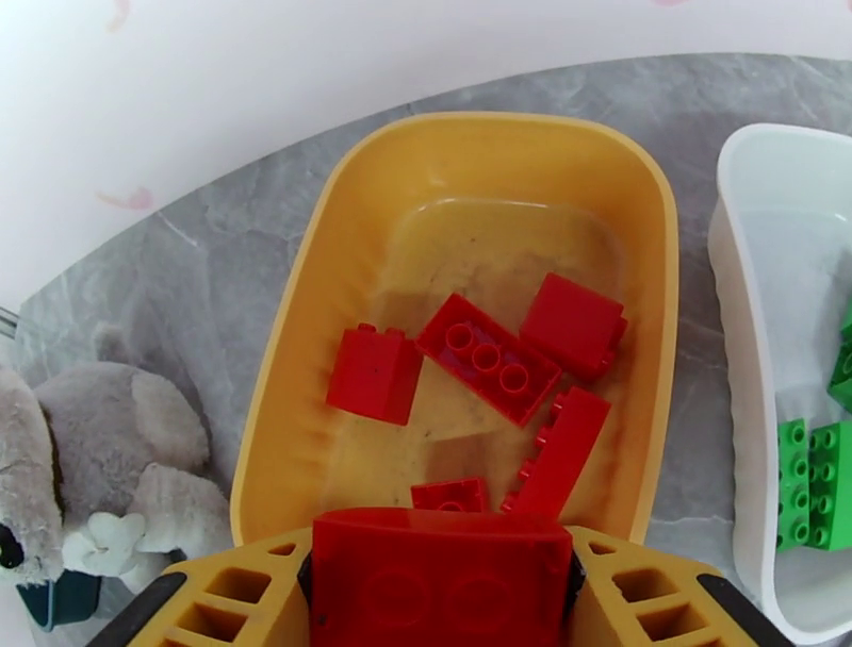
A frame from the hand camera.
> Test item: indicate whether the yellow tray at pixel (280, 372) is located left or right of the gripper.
left
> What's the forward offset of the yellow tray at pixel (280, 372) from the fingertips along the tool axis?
approx. 10.2 centimetres
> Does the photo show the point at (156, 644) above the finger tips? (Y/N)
N
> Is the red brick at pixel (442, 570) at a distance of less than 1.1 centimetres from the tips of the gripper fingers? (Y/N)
N
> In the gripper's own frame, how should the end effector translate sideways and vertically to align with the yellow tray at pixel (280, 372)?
left: 7.2 centimetres, down: 2.1 centimetres
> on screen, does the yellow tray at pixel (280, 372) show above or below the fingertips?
above
